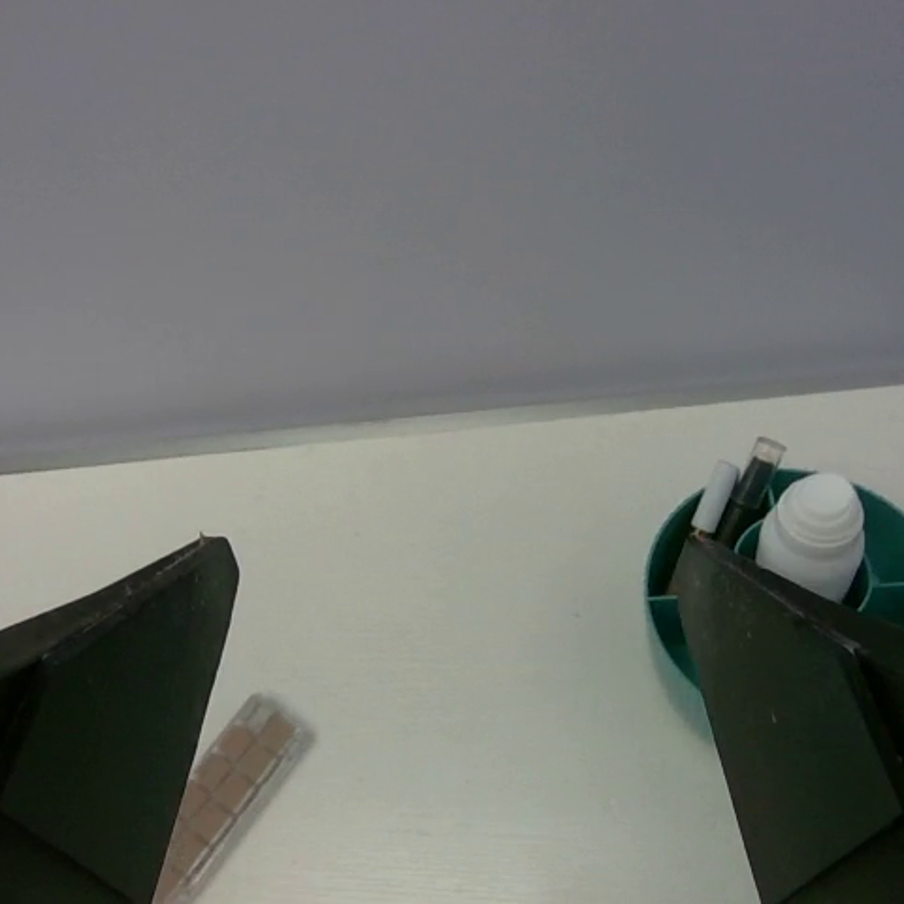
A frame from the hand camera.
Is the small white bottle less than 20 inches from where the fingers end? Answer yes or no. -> yes
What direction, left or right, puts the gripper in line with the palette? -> left
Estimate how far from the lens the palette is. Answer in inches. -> 18.2
